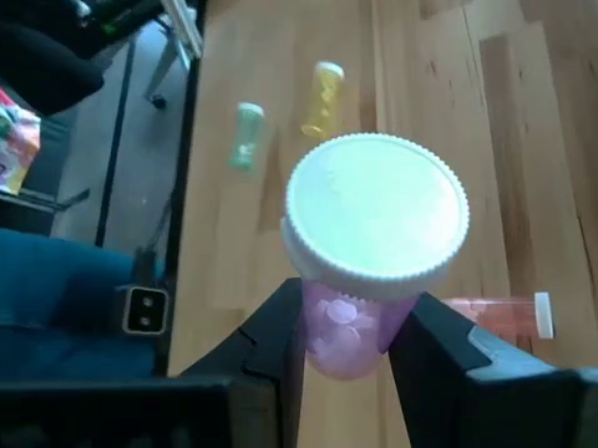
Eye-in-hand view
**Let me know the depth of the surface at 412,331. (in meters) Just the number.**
0.079

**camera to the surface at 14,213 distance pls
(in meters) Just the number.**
2.100

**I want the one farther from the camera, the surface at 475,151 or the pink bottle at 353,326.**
surface at 475,151

